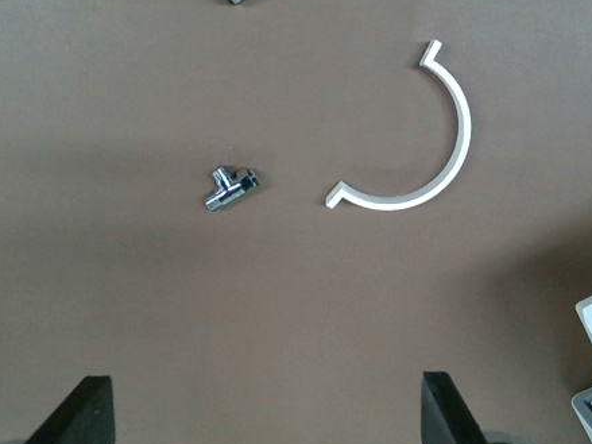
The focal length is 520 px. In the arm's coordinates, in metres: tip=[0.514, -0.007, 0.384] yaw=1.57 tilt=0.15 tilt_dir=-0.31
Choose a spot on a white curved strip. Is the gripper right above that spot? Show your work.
White curved strip: pixel (343, 192)
Going straight down, the gripper lands at: (310, 161)
Offset right in the picture ≈ 0.033 m
Offset up in the picture ≈ -0.028 m
Picture right, in the arm's axes = (cos(yaw), sin(yaw)) = (cos(1.57), sin(1.57)) = (0.001, 1.000)
Picture up, in the arm's axes = (-sin(yaw), cos(yaw)) = (-1.000, 0.001)
Move = offset right * picture right + offset up * picture up = 0.033 * (0.001, 1.000) + (-0.028) * (-1.000, 0.001) = (0.028, 0.033) m
New position = tip + move = (0.514, -0.007) + (0.028, 0.033) = (0.542, 0.026) m
Distance to move = sqrt(0.028^2 + 0.033^2) = 0.043 m
Lined up (within 0.02 m)? 0.043 >= 0.02, so no
